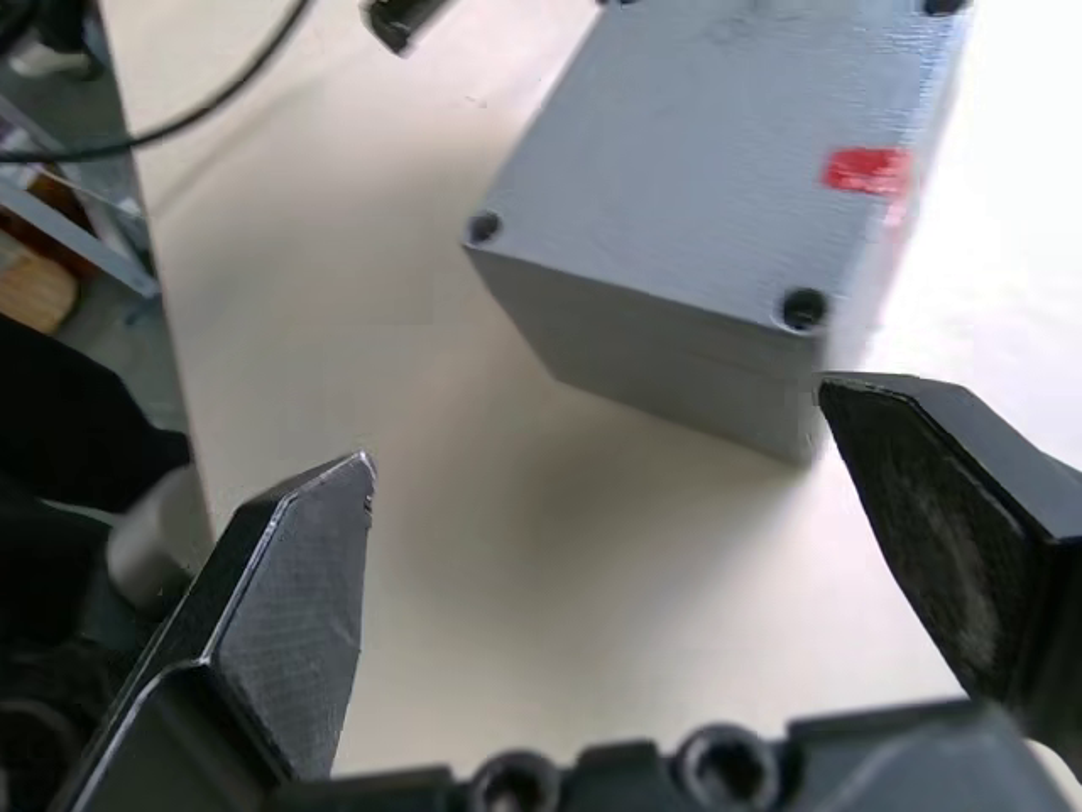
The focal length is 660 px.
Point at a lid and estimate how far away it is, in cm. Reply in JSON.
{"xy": [729, 161], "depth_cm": 11.8}
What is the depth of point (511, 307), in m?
0.147
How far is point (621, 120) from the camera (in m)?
0.129
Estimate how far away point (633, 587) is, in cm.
14.6
